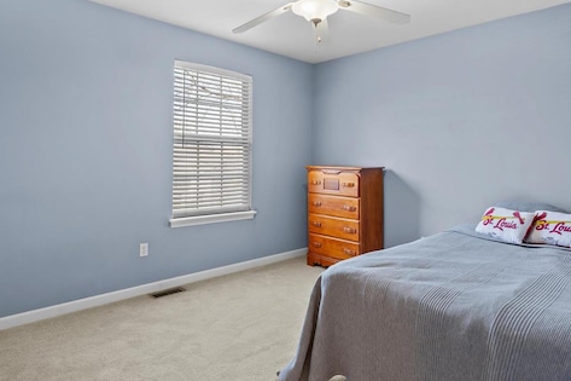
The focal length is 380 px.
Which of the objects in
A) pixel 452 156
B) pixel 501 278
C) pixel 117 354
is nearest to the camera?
pixel 501 278

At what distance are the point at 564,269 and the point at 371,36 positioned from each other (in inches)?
113

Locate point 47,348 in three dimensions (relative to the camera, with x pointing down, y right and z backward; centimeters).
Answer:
(102, -153, -258)

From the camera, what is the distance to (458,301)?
1.66 metres

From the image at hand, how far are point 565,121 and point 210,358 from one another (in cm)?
333

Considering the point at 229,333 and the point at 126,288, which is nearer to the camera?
the point at 229,333

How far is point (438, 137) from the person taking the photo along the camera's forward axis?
400 cm

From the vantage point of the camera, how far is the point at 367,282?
75.8 inches

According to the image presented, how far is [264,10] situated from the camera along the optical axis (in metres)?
3.30

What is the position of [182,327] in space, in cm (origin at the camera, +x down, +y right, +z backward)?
(100, -75, -291)

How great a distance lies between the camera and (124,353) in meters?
2.51

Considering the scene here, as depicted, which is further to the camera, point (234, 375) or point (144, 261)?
point (144, 261)

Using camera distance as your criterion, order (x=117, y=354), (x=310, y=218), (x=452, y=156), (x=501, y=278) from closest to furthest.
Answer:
(x=501, y=278)
(x=117, y=354)
(x=452, y=156)
(x=310, y=218)

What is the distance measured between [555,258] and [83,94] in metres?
3.64

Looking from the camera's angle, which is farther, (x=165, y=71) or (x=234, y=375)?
(x=165, y=71)

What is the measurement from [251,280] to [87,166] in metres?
1.89

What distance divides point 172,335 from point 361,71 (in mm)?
3520

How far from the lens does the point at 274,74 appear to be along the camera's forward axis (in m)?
4.64

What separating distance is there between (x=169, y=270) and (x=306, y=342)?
2.16 m

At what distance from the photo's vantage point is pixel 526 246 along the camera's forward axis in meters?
2.72

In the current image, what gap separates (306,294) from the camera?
11.8 ft

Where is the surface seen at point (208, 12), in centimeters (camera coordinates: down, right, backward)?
(-159, -69, -338)

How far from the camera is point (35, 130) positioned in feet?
9.70
